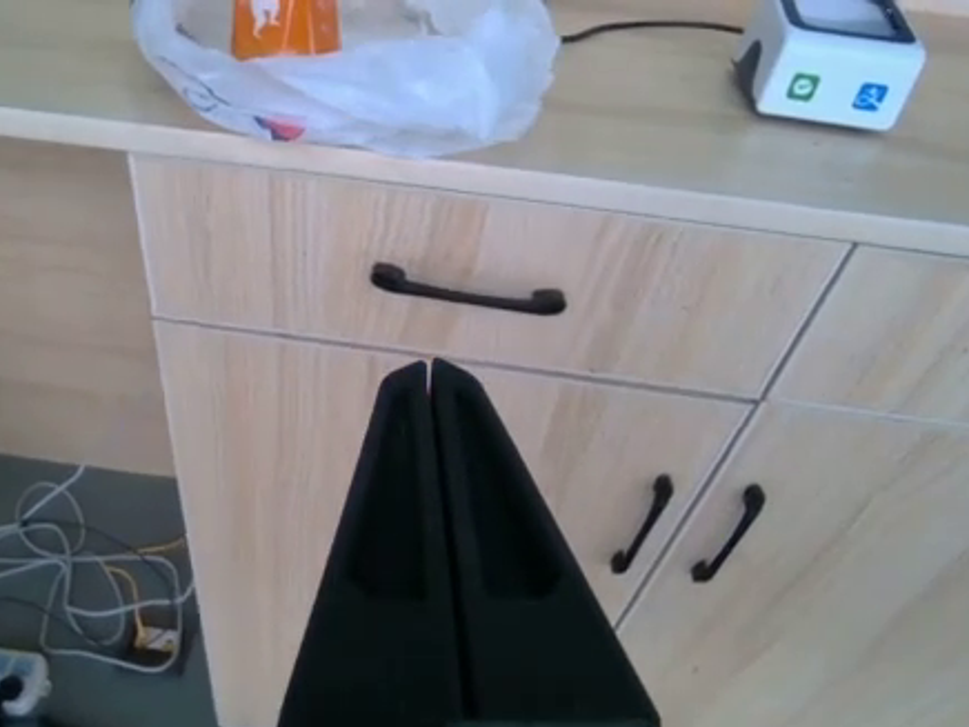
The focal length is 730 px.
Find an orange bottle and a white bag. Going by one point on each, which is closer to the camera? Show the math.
Orange bottle: at (276, 32), depth: about 42.0 cm
White bag: at (430, 87), depth: about 35.4 cm
Compare the depths: 35.4 < 42.0
Answer: white bag
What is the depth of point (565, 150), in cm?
44.5
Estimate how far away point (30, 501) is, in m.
1.299
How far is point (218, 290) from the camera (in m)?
0.498
